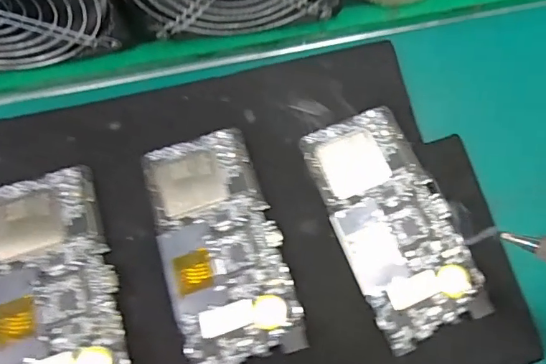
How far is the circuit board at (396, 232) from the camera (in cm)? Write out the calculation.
Endpoints: (348, 119), (441, 327)
Real size ≈ 15.5 cm
Size in the image = √((441 − 348)² + (327 − 119)²) = 228 px
Focal length ≈ 480 px
Depth = focal length × real size ÷ size in the image = 480 × 15.5 ÷ 228 = 32.6 cm
